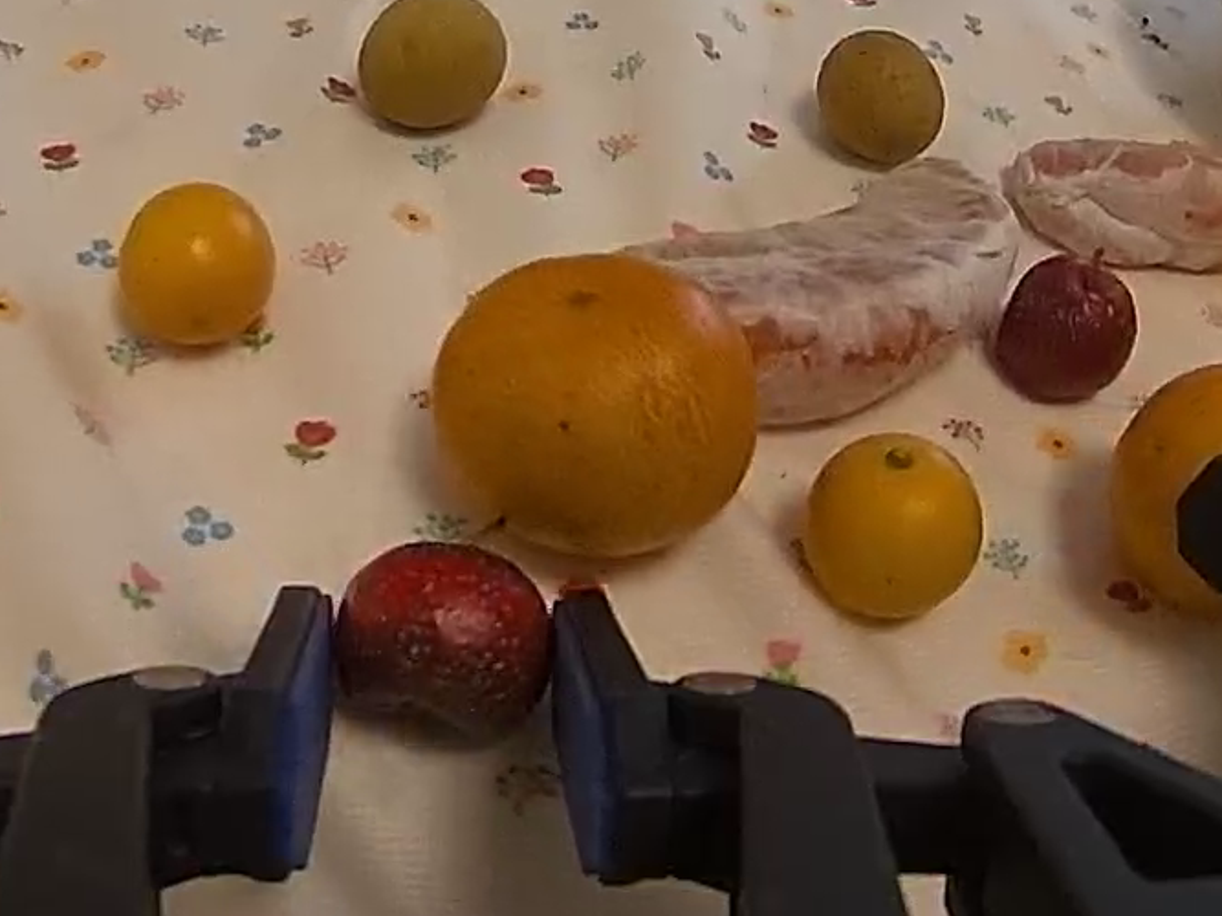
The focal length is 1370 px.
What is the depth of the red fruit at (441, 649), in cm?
14.7
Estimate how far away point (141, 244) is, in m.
0.200
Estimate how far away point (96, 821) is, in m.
0.080
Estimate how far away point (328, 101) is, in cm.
25.8
